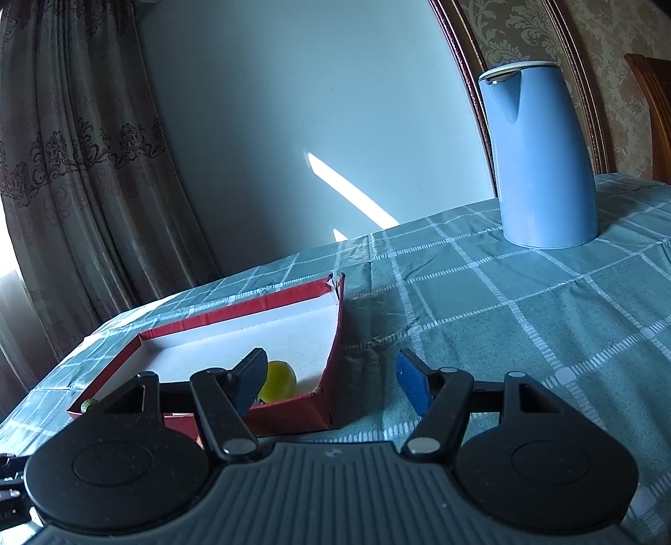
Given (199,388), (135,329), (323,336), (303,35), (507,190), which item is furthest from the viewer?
(303,35)

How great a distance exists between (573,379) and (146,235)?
1365 mm

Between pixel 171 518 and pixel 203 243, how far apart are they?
145.5 cm

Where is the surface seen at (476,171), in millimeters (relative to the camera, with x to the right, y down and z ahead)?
(458, -345, 881)

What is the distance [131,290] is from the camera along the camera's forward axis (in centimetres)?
101.9

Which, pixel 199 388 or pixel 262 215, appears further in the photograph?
pixel 262 215

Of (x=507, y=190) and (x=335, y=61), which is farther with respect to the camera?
(x=335, y=61)

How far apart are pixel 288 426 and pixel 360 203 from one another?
0.975m

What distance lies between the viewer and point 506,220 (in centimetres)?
37.5

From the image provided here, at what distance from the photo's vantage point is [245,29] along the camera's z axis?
2.978 ft

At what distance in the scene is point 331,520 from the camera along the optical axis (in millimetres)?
38

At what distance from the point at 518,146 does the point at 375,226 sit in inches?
31.99

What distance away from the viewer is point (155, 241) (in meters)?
1.173

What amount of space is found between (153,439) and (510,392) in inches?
3.54

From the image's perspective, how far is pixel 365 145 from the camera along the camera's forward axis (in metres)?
0.986

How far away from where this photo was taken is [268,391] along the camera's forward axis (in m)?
0.221

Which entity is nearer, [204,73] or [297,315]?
[297,315]

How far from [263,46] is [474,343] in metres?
1.225

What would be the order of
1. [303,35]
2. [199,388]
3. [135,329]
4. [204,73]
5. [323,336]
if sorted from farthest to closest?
[204,73], [303,35], [135,329], [323,336], [199,388]

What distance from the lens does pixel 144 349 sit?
40.6 centimetres

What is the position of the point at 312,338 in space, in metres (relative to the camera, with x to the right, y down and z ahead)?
(-0.020, 0.059, 0.314)

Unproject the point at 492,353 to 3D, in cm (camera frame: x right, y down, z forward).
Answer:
(11.9, 5.4, 20.7)

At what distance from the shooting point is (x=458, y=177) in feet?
3.009
